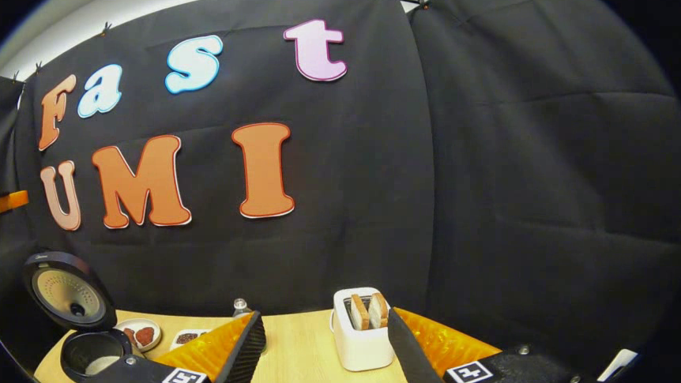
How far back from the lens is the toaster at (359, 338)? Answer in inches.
16.7 in.

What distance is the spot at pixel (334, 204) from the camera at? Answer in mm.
808 mm.

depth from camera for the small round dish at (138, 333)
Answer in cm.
49.7 cm.

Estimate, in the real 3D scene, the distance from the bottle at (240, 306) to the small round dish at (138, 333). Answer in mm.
472 mm.

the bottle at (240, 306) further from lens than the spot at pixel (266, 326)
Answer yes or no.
No.

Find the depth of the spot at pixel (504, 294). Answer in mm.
600 mm.

